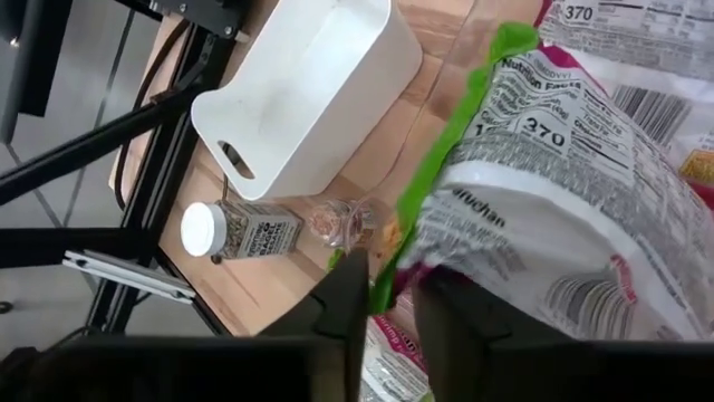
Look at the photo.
If the camera moved only as far as the spice shaker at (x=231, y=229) is away, would it still fall short of the packet at (x=638, y=40)?
no
If this image loads line by line from the top down, which of the packet at (x=638, y=40) or the spice shaker appears on screen first?
the packet
Suppose a cable pulls the packet at (x=638, y=40) and the spice shaker toward the lens at the same speed. Does the spice shaker arrive first?
no
If the gripper drifted off the packet at (x=638, y=40) and ended up over the spice shaker, which way did it drift, left or right?
left
Suppose the arm on whichever side of the frame is closer handles the spice shaker. Is that the right-side arm?
no
